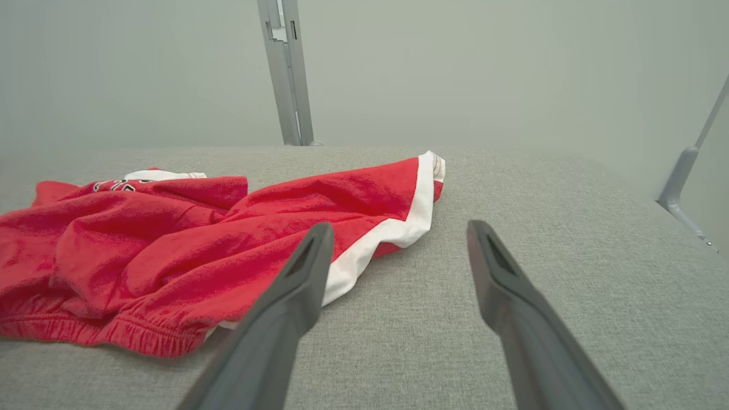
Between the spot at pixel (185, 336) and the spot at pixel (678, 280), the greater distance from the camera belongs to the spot at pixel (678, 280).
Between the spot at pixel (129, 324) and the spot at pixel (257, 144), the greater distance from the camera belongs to the spot at pixel (257, 144).
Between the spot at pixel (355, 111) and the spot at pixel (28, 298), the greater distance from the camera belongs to the spot at pixel (355, 111).
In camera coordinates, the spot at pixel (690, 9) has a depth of 610 mm.
